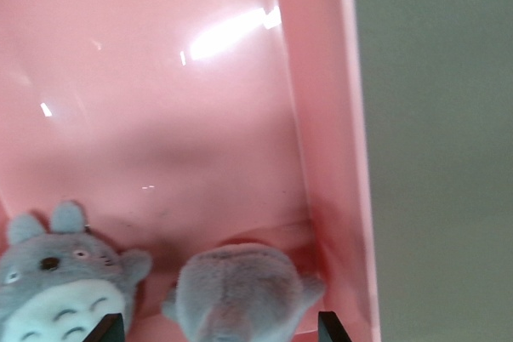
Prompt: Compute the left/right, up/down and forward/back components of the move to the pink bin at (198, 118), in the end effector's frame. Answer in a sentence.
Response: Measured from the fingertips in the gripper's own frame, the pink bin at (198, 118) lies 0.7 in left, 4.2 in up and 2.6 in forward.

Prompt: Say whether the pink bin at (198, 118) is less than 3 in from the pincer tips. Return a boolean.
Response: False

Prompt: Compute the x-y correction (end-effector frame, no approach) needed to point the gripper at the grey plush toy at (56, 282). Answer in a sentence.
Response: Move 3.9 in left and 0.3 in up to align with the grey plush toy at (56, 282).

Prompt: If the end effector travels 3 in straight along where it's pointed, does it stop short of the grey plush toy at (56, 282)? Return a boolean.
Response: False

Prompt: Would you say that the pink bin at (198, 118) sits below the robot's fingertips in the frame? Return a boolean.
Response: False.

